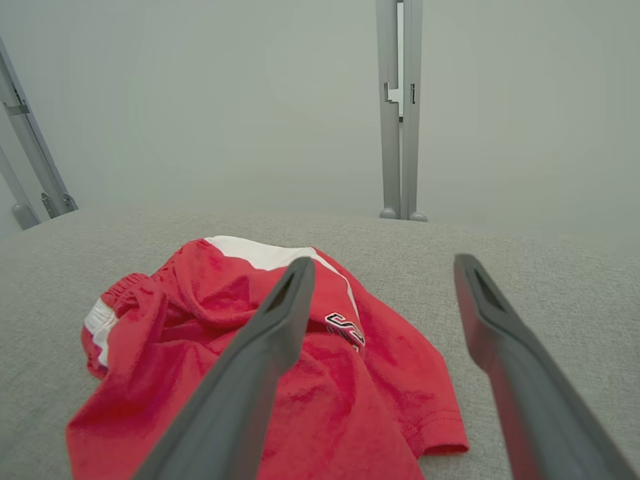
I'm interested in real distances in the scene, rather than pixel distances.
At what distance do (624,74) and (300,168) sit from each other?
637mm

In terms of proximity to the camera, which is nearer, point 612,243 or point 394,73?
point 612,243

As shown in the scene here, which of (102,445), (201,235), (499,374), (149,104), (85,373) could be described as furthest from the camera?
(149,104)

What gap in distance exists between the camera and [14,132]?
3.424 ft

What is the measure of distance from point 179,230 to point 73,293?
0.136 meters

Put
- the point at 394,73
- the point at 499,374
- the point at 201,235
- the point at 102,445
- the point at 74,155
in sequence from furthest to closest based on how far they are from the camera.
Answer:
the point at 74,155 > the point at 394,73 > the point at 201,235 > the point at 102,445 > the point at 499,374

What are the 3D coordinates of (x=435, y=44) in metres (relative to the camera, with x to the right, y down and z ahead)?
(0.202, -0.344, 0.584)

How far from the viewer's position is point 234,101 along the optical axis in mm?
798

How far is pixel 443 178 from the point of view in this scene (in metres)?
0.688

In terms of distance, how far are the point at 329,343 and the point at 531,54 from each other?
60.6cm

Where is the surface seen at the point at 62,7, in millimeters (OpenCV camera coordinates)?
(-585, -532, 848)

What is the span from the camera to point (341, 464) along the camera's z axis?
159 mm

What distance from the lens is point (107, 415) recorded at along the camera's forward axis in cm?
18.9

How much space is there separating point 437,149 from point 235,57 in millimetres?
459

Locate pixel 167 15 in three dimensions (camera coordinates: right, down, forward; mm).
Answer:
(-315, -469, 762)

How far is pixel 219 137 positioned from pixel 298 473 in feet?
2.654

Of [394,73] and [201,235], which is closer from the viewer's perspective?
[201,235]

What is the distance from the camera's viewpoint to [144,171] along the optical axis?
0.999 m

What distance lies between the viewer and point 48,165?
3.638 ft

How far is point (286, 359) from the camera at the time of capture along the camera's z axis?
3.35 inches

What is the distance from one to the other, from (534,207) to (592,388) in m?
0.538

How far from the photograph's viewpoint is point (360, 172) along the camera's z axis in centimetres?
76.4

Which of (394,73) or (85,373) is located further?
(394,73)
